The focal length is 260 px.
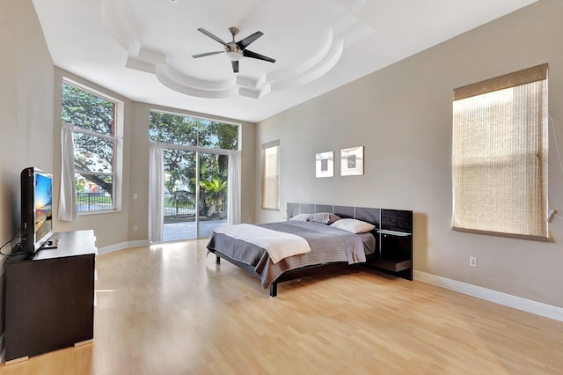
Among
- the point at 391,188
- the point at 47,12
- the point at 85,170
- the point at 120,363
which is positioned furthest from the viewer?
the point at 85,170

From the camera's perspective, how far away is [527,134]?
268cm

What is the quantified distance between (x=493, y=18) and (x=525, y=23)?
1.02 feet

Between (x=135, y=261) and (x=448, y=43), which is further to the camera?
(x=135, y=261)

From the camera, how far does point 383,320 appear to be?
2.46 metres

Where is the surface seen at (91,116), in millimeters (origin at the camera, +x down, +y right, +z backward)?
(-1300, -3481, -4863)

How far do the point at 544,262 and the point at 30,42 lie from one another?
554 centimetres

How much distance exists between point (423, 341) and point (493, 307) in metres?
1.22

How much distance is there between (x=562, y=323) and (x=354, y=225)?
88.1 inches

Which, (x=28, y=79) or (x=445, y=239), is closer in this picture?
(x=28, y=79)

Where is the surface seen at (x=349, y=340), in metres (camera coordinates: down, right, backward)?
(1.23, 0.55, -2.14)

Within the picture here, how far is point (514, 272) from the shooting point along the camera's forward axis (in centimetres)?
275

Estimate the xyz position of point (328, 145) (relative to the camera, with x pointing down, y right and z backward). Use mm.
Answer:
(-796, 897, -5047)

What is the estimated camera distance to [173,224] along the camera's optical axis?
6.16 m

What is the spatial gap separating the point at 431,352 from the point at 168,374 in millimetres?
1875

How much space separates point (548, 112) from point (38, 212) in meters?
4.69

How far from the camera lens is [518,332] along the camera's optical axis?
2260mm

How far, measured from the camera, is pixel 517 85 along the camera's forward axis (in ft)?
9.00

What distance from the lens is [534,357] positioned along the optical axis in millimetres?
1919

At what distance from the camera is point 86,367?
1.80 meters

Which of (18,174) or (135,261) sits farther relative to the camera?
(135,261)

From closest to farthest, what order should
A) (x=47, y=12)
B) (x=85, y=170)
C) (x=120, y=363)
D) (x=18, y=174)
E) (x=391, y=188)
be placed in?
(x=120, y=363) → (x=18, y=174) → (x=47, y=12) → (x=391, y=188) → (x=85, y=170)

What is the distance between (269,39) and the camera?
3.63 metres
